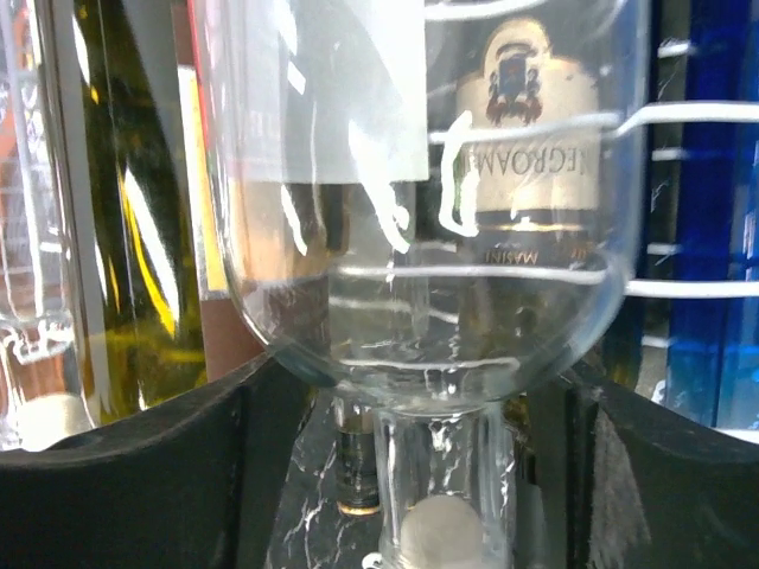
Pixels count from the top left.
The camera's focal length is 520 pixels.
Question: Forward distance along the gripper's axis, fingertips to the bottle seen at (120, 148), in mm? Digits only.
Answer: 32

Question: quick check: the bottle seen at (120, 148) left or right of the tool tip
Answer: left

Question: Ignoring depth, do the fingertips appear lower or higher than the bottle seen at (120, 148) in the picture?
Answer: lower

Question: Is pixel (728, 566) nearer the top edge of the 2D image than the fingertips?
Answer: no

